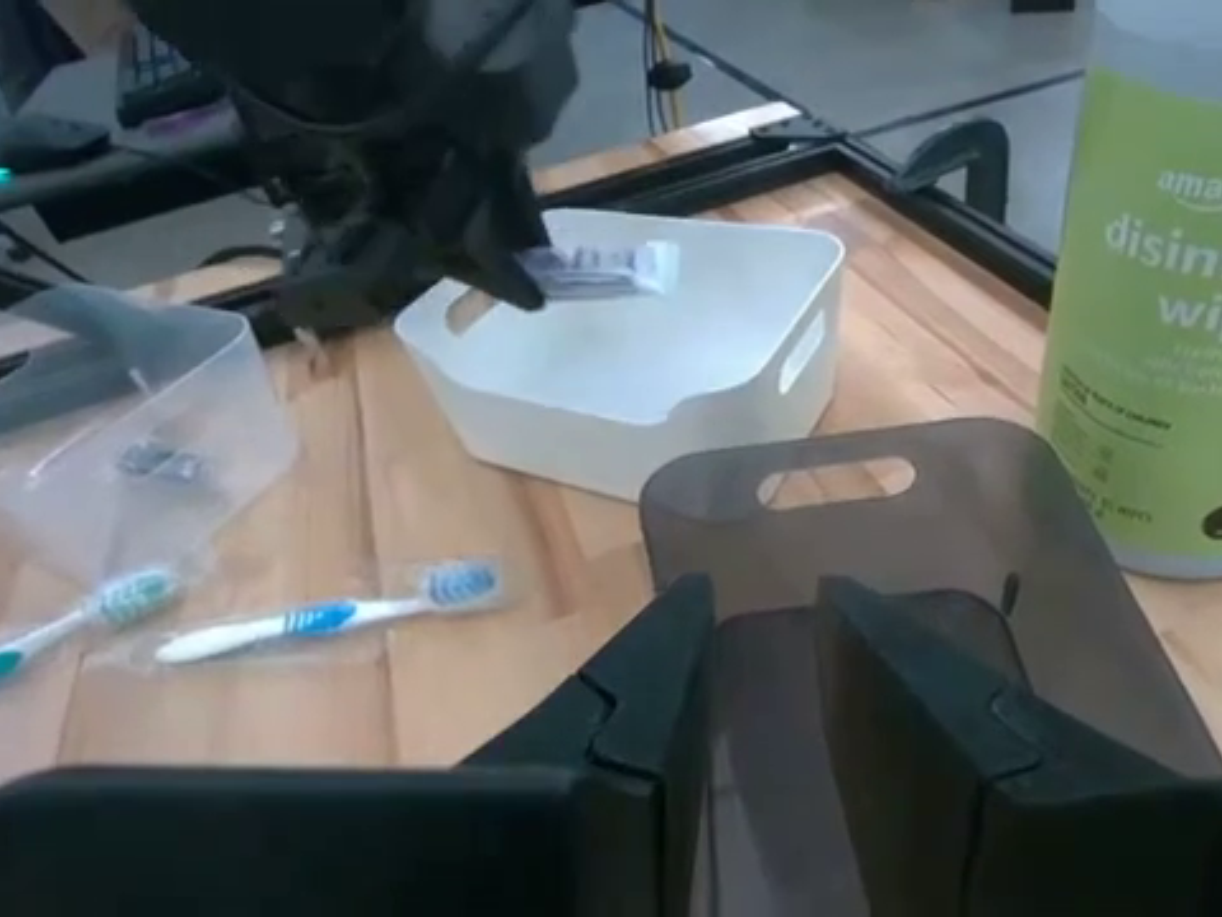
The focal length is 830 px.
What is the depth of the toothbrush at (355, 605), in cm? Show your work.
Physical size ≈ 15.1 cm
Edges: (175, 638), (496, 580)
Size in the image = sqrt((496 - 175)^2 + (638 - 580)^2) = 326 px
Distance from the camera = focal length * physical size / size in the image = 830 * 15.1 / 326 = 38.4 cm
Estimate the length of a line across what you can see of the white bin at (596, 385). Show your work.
Physical size ≈ 21.3 cm
Edges: (397, 336), (833, 374)
Size in the image = sqrt((833 - 397)^2 + (374 - 336)^2) = 438 px
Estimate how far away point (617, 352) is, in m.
0.490
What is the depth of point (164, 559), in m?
0.417
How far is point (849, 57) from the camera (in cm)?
360.4
